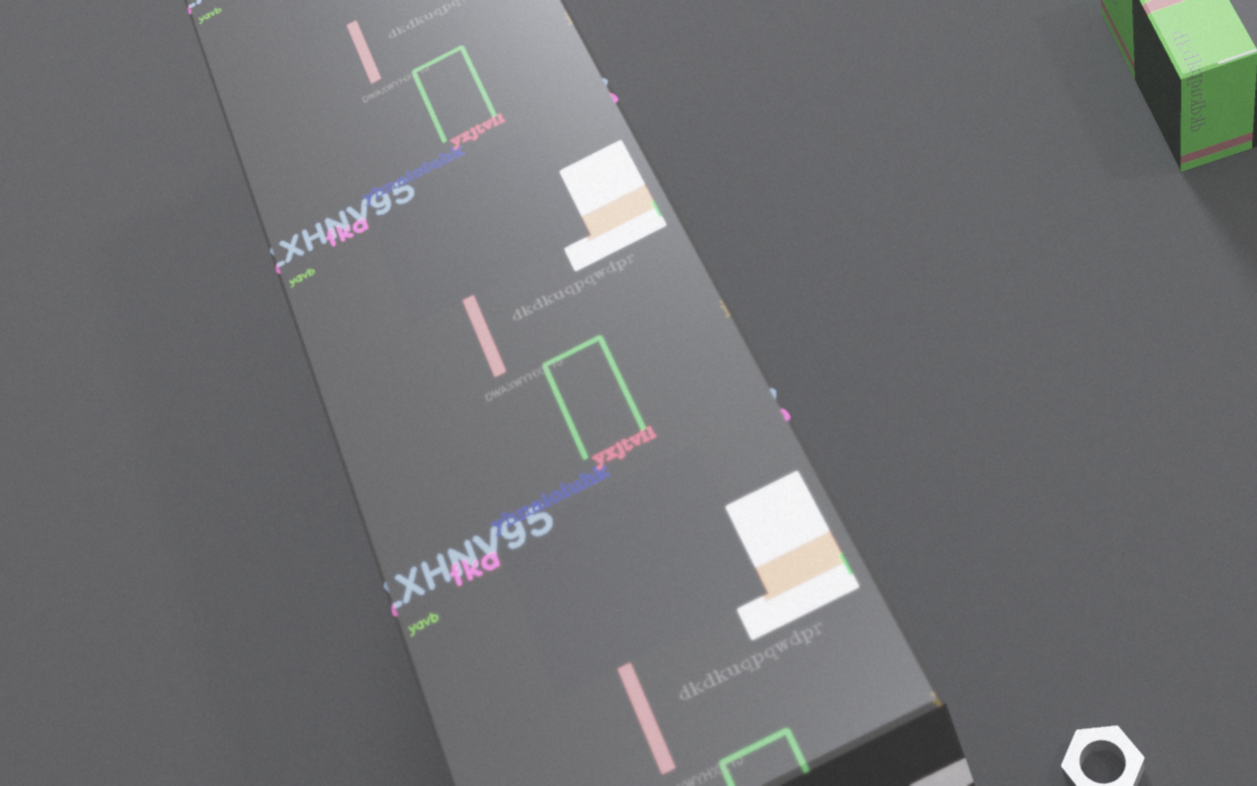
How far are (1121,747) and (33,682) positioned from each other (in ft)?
1.002

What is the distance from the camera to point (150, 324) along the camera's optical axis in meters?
0.547

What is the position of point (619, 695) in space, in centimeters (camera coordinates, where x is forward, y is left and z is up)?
(22.7, 0.1, -4.1)

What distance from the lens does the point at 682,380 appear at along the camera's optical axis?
249mm

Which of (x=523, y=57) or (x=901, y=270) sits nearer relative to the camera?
(x=523, y=57)

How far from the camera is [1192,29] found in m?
0.439

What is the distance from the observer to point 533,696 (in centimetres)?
23.1

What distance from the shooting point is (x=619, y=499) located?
24.2cm

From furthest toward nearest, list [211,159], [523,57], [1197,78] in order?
1. [211,159]
2. [1197,78]
3. [523,57]

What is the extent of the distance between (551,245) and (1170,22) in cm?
24.5

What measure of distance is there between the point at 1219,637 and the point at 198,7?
27.2 centimetres

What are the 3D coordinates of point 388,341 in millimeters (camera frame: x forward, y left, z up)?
(268, 38, 8)

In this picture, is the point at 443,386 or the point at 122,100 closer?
the point at 443,386

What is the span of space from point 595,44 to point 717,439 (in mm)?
335

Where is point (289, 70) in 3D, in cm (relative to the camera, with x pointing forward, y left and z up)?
(30.5, 6.2, 5.9)

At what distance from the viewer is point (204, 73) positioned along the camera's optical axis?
59.9 cm

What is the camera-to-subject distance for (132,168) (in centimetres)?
58.5

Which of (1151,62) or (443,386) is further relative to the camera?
(1151,62)

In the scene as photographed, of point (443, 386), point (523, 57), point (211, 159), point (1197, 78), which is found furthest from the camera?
point (211, 159)

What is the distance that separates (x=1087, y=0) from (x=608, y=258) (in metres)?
0.297

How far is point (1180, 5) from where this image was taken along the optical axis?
0.444 m

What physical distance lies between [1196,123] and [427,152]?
0.823 feet

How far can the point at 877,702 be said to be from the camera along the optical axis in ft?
0.711
